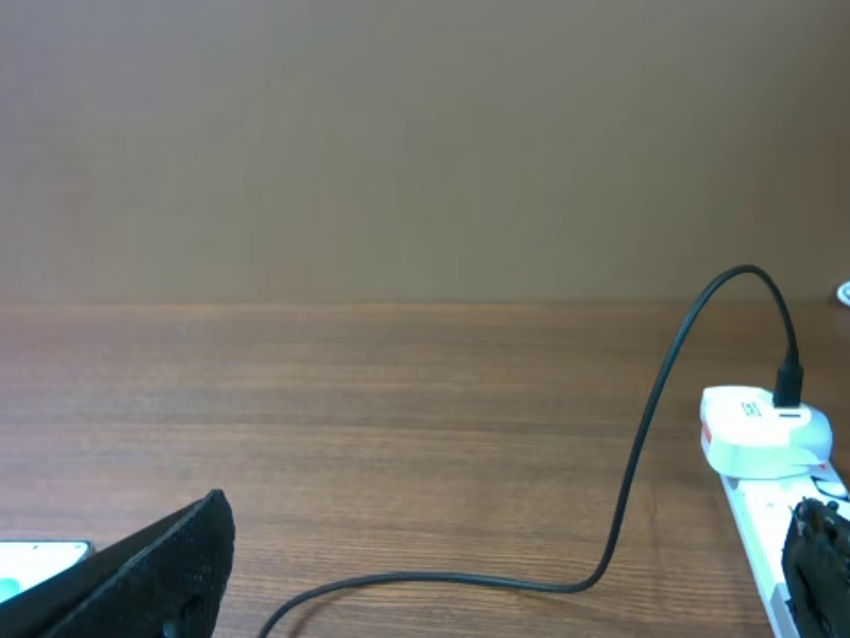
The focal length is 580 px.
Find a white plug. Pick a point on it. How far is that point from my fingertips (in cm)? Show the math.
Where the fingertips would meet: at (508, 528), depth ≈ 9.5 cm
White plug: at (765, 442), depth ≈ 31.9 cm
Forward = object depth − fingertip depth = 31.9 − 9.5 = 22.4 cm
Right of the fingertips ≈ 14.3 cm
Down from the fingertips ≈ 3.5 cm
Distance = √(forward² + right² + down²) = √(22.4² + 14.3² + 3.5²) = 26.8 cm
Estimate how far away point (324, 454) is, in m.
0.405
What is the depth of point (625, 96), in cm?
53.7
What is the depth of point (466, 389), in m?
0.478
